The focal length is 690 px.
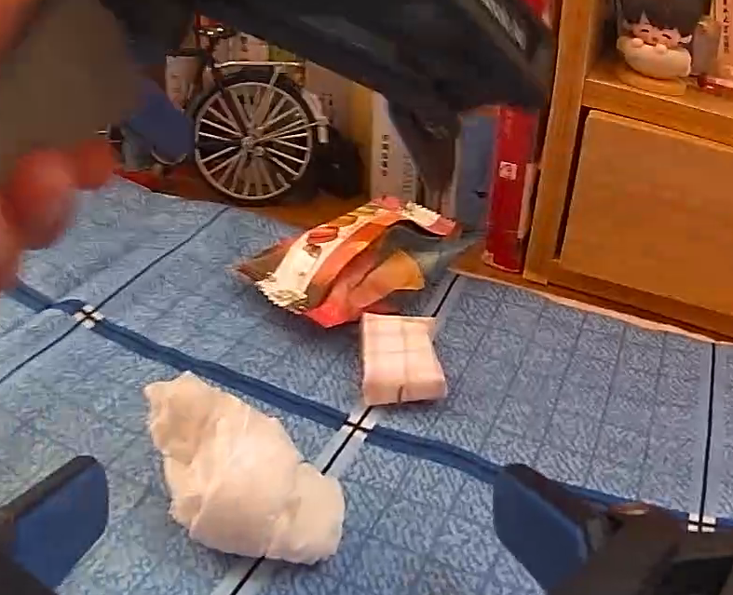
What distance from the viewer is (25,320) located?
24.2 cm

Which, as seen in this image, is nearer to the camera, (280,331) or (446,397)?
(446,397)

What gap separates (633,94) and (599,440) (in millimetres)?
134

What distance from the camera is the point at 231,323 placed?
0.252 metres

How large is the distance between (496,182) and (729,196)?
0.335ft

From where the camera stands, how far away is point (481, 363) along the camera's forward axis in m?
0.244

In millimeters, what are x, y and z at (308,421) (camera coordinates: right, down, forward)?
(-18, 39, 215)

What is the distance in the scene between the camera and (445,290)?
281mm

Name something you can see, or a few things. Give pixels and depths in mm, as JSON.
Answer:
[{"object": "crumpled white tissue", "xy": [243, 469], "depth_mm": 164}, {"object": "small figurine", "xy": [658, 22], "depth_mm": 242}, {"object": "wrapper", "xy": [351, 260], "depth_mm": 252}, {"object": "packet", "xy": [401, 358], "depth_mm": 227}, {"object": "blue patterned cloth", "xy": [593, 413], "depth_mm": 223}]

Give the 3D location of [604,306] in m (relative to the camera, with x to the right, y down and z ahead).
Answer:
(0.104, 0.004, 0.292)

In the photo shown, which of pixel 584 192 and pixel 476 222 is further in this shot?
pixel 476 222

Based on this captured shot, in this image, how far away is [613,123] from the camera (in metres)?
0.257

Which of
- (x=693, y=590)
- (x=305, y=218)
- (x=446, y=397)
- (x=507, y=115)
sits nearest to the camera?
(x=693, y=590)

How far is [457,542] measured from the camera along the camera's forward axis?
0.178m

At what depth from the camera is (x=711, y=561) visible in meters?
0.077

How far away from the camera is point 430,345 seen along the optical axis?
233 millimetres

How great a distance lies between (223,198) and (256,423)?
20.5 cm

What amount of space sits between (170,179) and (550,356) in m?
0.221
